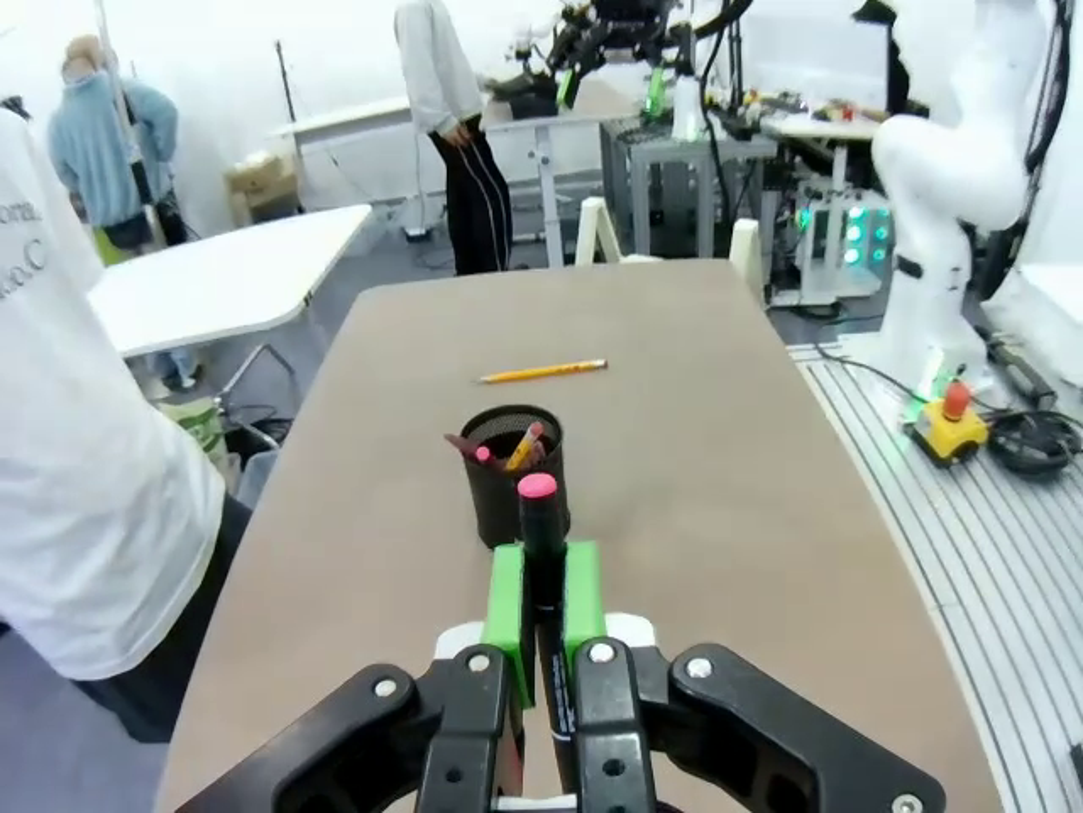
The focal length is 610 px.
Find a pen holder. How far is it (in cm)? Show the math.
Position in the image: (486, 486)
Edge pixels: (470, 482), (563, 464)
Size in pixels = √((563 − 470)² + (482 − 464)²) = 95 px
Actual size ≈ 7.3 cm
Depth = focal length × actual size / size in pixels = 610 × 7.3 / 95 = 46.9 cm
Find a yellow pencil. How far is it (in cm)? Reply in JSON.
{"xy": [599, 363], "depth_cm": 72.3}
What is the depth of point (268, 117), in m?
3.58
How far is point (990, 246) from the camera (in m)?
2.51
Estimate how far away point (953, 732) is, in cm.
32.9
